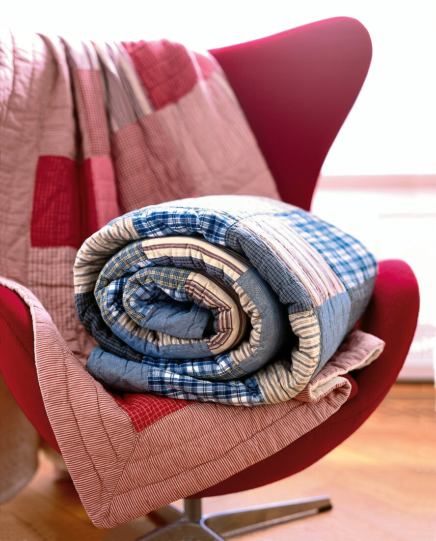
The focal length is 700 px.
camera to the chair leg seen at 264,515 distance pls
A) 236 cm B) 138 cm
B) 138 cm
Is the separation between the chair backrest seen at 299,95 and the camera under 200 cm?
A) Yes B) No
A) Yes
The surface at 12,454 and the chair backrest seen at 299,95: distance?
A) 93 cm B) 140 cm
A) 93 cm
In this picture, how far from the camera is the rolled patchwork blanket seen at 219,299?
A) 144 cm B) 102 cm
B) 102 cm
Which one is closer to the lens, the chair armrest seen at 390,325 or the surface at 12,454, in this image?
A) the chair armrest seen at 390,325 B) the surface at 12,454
A) the chair armrest seen at 390,325
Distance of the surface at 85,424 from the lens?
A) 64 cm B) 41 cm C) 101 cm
C) 101 cm
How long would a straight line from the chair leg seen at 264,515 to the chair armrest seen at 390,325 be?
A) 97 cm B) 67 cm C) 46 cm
C) 46 cm
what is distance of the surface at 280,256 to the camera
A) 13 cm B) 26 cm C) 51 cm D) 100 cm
D) 100 cm
